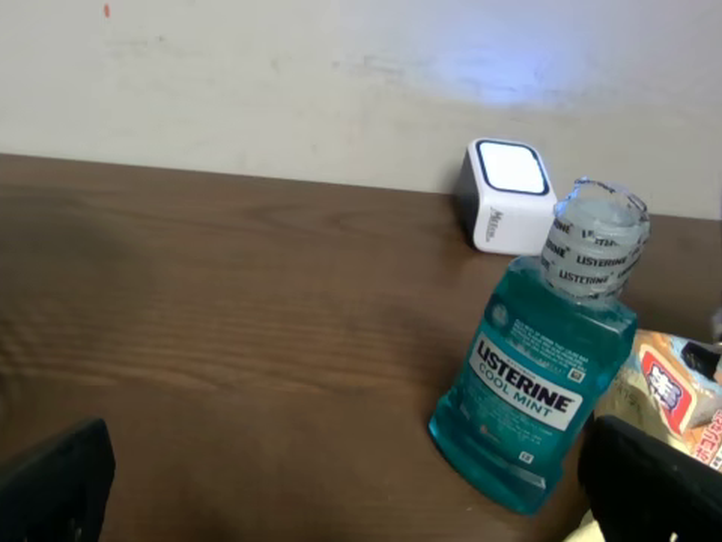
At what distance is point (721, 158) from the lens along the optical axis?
0.667 metres

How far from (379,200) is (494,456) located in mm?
381

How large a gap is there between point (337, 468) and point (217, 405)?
8.6 centimetres

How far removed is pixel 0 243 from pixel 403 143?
0.434 m

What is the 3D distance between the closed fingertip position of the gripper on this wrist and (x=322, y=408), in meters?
0.231

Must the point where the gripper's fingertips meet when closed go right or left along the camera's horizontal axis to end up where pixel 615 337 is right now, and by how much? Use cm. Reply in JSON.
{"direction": "right", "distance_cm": 11.4}

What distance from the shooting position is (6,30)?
0.493 metres

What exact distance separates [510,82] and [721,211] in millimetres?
394

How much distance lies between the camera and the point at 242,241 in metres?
0.474

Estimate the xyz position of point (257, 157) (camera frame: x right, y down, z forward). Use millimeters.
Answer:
(-126, -139, 593)

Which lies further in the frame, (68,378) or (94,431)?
(68,378)

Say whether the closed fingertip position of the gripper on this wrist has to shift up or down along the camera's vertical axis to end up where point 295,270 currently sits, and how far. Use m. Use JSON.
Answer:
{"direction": "up", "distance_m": 0.035}

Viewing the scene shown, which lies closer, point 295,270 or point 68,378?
point 68,378

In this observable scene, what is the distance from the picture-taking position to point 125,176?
0.552m

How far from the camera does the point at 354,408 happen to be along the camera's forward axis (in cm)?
32.3

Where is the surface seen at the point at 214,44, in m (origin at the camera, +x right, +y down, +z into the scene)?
(-0.159, -0.245, 0.521)

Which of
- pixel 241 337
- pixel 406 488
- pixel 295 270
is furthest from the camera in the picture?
pixel 295 270

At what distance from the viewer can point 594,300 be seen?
0.705 feet

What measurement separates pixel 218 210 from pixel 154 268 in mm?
126

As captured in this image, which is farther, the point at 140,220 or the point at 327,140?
the point at 327,140

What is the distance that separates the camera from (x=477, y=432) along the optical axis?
0.272 metres

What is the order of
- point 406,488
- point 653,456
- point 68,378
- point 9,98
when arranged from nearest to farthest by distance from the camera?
point 653,456, point 406,488, point 68,378, point 9,98

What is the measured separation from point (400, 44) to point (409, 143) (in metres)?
0.114

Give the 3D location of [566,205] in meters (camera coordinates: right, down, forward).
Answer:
(0.086, -0.028, 0.209)

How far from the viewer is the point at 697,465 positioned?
71 mm

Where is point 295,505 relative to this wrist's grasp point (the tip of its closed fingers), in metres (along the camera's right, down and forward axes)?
(-0.031, 0.092, 0.165)

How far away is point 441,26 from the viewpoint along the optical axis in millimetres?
535
